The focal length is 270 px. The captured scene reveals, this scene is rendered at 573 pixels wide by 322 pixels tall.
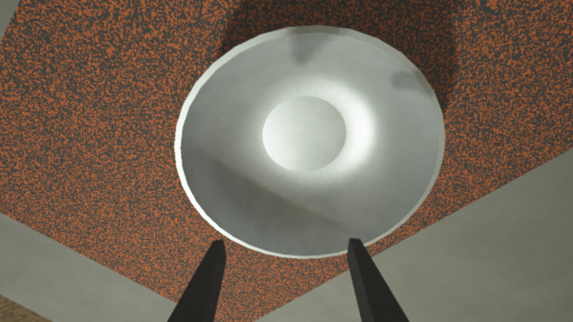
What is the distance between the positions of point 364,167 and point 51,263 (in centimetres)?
32.7

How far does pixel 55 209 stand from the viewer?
0.242 meters

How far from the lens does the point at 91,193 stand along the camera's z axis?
0.761 ft

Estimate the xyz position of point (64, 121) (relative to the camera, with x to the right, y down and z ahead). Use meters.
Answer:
(-0.161, -0.029, 0.198)

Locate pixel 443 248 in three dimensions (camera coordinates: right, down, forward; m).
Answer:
(0.153, 0.085, 0.265)

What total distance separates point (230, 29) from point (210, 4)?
1.6 cm

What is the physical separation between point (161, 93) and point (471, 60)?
8.05 inches

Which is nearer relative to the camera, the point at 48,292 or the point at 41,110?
the point at 41,110

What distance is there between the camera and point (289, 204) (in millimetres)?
217

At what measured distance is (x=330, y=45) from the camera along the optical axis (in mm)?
145

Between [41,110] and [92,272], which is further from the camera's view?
[92,272]

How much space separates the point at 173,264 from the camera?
279 millimetres

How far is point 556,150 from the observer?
207 mm

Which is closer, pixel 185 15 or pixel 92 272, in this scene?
pixel 185 15

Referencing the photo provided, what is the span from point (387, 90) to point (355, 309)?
0.878ft

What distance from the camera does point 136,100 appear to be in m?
0.189

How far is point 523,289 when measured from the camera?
0.296 m

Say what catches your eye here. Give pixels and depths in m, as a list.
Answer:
- bowl (309, 141): 0.200 m
